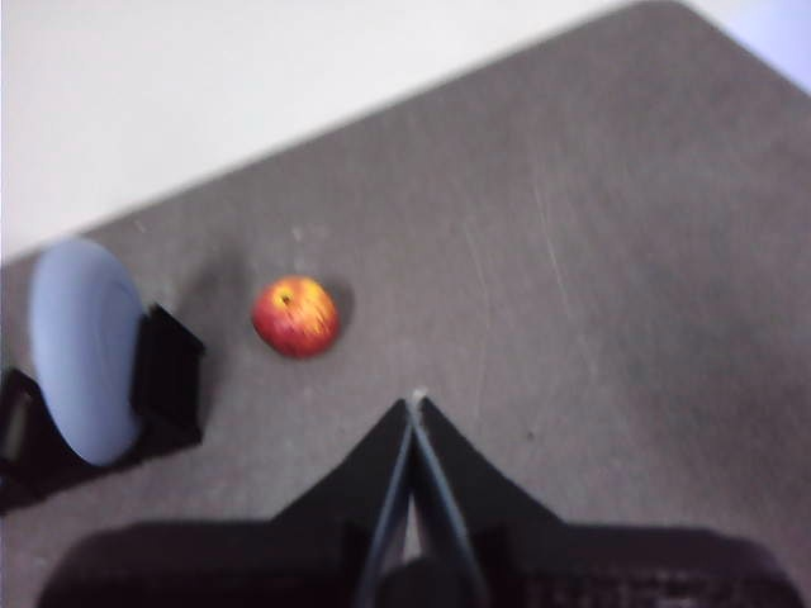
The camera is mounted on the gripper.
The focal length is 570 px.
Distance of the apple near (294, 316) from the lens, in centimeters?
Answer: About 49.7 centimeters from the camera.
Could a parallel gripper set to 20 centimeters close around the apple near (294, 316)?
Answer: Yes
